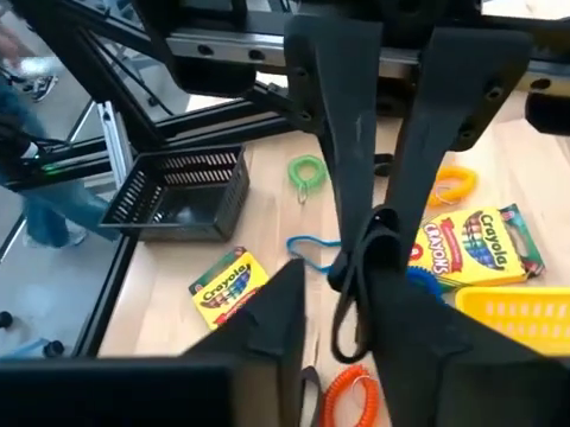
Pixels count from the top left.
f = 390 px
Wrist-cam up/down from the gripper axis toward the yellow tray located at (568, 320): down
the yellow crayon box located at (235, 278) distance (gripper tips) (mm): 283
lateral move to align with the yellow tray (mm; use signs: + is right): 163
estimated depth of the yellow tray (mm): 249
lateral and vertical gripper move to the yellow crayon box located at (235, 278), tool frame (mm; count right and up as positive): -75, -138
